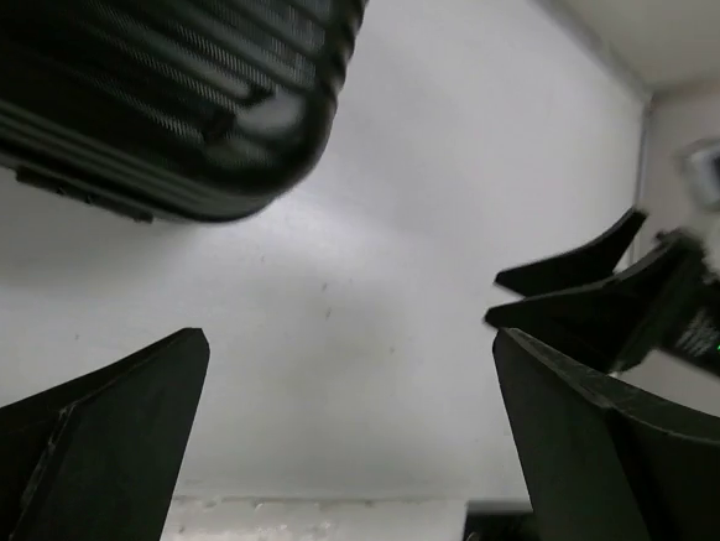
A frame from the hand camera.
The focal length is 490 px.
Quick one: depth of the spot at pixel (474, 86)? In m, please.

Roughly 0.616 meters.

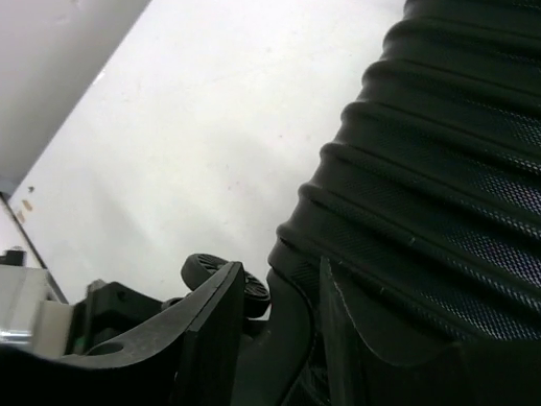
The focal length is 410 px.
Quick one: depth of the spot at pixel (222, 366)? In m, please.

Roughly 0.103 meters.

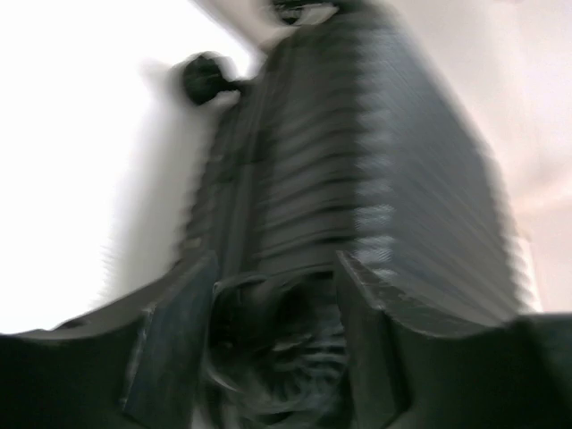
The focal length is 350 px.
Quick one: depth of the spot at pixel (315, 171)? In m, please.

Roughly 0.227 meters.

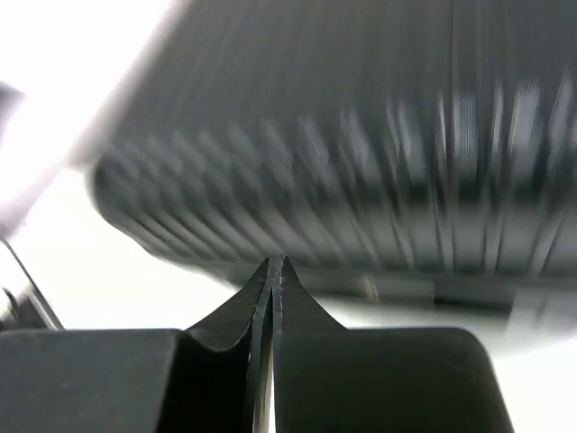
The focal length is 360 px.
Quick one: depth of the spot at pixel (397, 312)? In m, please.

Roughly 0.304 meters.

